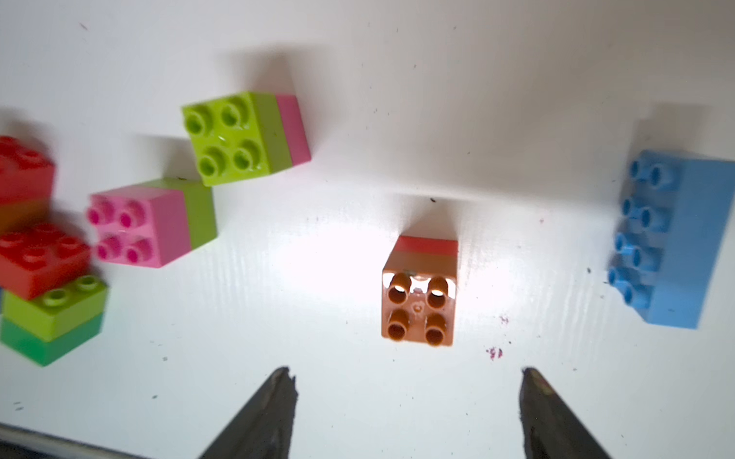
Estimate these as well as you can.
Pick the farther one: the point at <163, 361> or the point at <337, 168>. the point at <163, 361>
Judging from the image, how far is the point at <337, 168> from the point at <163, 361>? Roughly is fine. 0.17m
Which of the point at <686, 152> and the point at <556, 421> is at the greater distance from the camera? the point at <686, 152>
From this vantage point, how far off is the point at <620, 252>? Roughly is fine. 0.14m
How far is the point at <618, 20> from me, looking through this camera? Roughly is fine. 0.12m
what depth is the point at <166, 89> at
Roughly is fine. 0.17m
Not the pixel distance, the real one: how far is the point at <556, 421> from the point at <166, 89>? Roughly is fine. 0.21m
